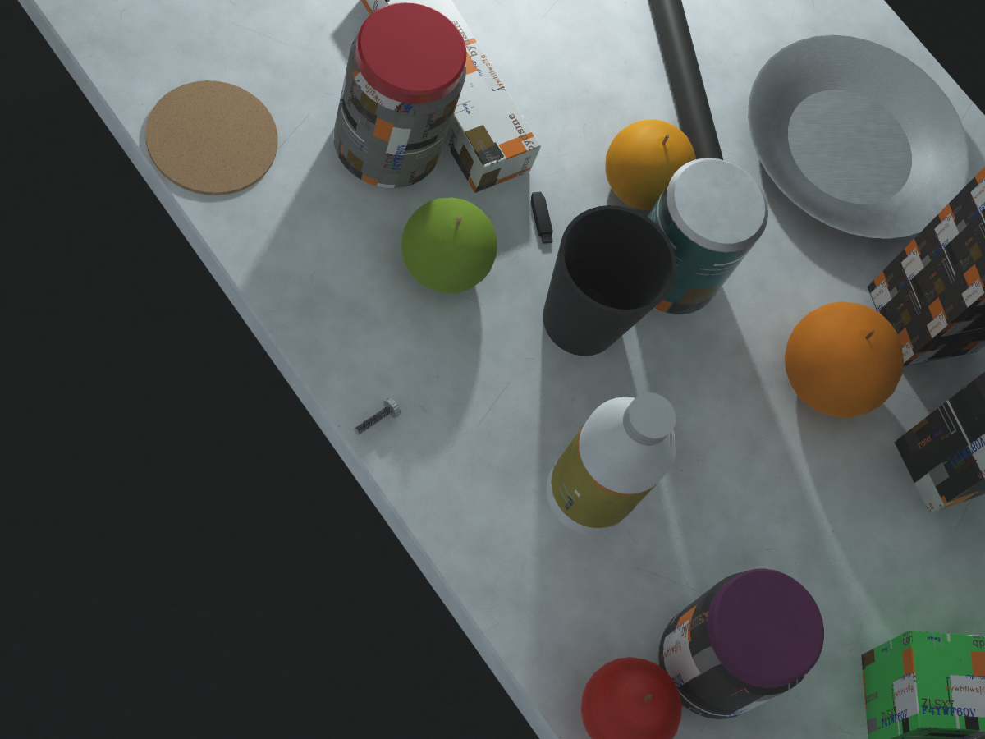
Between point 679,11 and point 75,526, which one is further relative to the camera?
point 75,526

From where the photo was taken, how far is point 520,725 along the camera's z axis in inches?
67.74

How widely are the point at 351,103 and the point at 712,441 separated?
1.156 feet

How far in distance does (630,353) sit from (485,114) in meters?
0.207

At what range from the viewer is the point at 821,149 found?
3.924ft

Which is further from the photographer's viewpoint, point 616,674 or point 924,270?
point 924,270

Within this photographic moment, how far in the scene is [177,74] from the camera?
1.104 metres

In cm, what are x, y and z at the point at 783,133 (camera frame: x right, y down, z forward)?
(23.4, -19.0, 119.2)

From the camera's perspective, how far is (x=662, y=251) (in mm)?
1024

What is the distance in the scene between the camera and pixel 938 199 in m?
1.185

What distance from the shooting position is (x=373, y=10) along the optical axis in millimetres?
1150

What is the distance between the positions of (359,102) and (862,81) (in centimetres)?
45.2

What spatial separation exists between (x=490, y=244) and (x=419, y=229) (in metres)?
0.051

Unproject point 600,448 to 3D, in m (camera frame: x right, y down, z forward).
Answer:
(0.068, 0.050, 0.931)

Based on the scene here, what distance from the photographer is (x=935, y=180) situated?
1197 millimetres

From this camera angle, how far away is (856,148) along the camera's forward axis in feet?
3.951

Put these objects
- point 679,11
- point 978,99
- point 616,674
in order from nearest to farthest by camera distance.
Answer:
1. point 616,674
2. point 679,11
3. point 978,99
